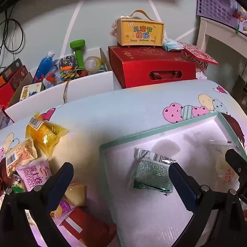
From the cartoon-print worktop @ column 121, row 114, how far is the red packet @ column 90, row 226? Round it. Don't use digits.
Twenty-two centimetres
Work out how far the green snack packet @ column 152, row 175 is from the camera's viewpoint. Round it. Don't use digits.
Fifteen centimetres
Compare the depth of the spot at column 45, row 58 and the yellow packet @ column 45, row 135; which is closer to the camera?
The yellow packet @ column 45, row 135
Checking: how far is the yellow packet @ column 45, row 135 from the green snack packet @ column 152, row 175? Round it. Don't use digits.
Twenty centimetres
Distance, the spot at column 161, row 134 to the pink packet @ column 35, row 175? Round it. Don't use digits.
Twenty-two centimetres
